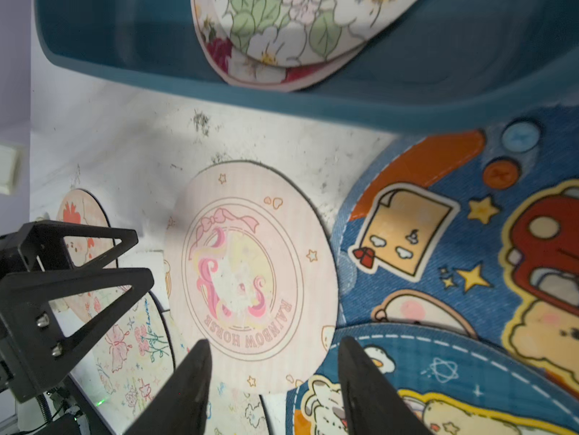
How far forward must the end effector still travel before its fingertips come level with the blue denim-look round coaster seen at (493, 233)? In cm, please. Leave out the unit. 4.4
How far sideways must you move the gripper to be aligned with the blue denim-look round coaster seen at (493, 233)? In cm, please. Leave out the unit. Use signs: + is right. 11.0
